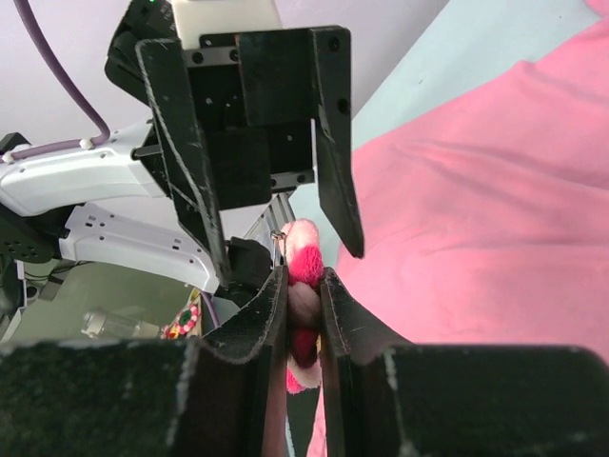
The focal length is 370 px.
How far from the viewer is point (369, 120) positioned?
26.82 inches

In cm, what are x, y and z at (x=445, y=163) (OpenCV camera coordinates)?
(17.6, -8.7, 47.6)

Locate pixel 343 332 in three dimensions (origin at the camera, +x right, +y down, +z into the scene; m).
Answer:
(0.008, 0.022, 0.082)

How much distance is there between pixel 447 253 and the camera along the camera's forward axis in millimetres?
416

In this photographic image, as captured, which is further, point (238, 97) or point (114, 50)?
point (114, 50)

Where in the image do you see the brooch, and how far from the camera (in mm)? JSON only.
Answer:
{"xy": [303, 286], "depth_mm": 128}

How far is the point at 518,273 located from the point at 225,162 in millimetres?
284

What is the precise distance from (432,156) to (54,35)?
624mm

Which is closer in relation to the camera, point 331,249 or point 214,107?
point 214,107

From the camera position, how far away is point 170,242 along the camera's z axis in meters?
0.483

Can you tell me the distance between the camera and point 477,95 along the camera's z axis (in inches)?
19.06

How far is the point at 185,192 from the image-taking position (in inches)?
8.21

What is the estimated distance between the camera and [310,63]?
0.698ft

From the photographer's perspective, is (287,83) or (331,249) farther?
(331,249)

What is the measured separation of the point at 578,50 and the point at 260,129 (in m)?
0.379

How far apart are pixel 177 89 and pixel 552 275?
327 millimetres

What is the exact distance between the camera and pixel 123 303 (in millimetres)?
1230

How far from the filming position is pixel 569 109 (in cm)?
37.1
